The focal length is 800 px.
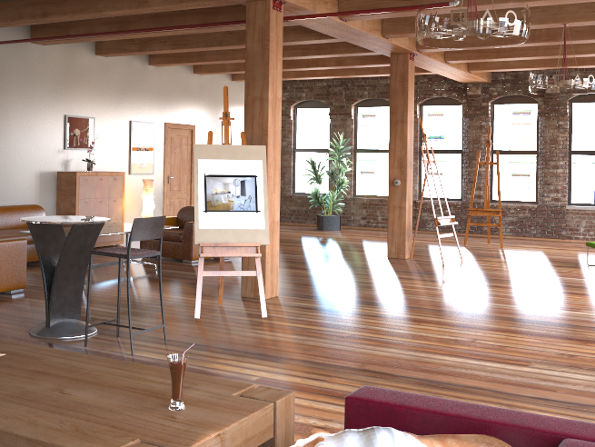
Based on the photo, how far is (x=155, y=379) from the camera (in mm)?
3156

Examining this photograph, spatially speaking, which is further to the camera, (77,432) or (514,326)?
(514,326)

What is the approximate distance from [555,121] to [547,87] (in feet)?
21.9

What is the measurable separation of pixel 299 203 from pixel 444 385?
13147 mm

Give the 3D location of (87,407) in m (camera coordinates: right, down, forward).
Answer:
(-0.72, 0.63, 2.77)

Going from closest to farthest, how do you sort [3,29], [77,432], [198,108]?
[77,432] < [3,29] < [198,108]

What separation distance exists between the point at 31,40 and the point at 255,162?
4851 millimetres

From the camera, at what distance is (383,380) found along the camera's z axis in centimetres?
541

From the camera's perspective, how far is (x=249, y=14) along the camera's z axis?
26.9ft

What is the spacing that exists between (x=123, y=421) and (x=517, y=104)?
14848mm

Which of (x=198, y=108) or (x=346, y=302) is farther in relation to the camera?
(x=198, y=108)

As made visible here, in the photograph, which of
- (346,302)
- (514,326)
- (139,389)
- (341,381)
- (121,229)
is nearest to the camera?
(139,389)

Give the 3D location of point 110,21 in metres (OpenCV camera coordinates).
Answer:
(-2.59, -2.80, 10.83)

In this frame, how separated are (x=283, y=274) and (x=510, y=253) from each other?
4.84m

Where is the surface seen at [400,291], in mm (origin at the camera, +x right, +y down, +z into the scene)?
(1131, 742, 9174)

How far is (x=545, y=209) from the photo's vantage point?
52.7 feet

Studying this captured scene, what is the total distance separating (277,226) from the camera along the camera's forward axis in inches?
334

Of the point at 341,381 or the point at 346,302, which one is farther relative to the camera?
the point at 346,302

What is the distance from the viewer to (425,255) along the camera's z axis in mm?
12831

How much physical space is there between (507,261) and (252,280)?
5.39 m

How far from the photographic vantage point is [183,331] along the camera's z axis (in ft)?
21.9

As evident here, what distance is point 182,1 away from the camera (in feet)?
28.1

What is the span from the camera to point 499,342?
6701 millimetres
